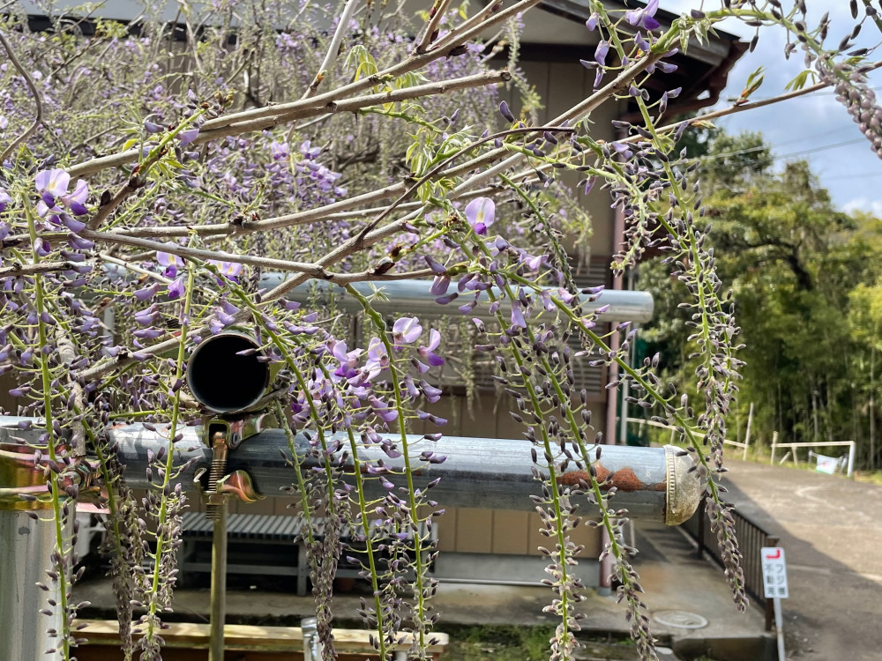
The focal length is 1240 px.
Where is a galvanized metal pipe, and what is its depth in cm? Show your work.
Location: (459, 473)
Edges: (119, 447), (697, 486)
Size in pixels = sqrt((697 - 119)**2 + (486 - 447)**2) = 579 px
True size ~ 38.6 cm
Depth = focal length * true size / size in pixels = 1240 * 38.6 / 579 = 82.7 cm
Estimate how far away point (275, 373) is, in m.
0.83
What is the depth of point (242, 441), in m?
0.83
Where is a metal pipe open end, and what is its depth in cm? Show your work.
Location: (680, 487)
Edges: (677, 448), (682, 522)
Size in pixels = sqrt((682 - 677)**2 + (522 - 448)**2) = 74 px
True size ~ 4.9 cm
Depth = focal length * true size / size in pixels = 1240 * 4.9 / 74 = 82.1 cm
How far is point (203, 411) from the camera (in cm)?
82.6
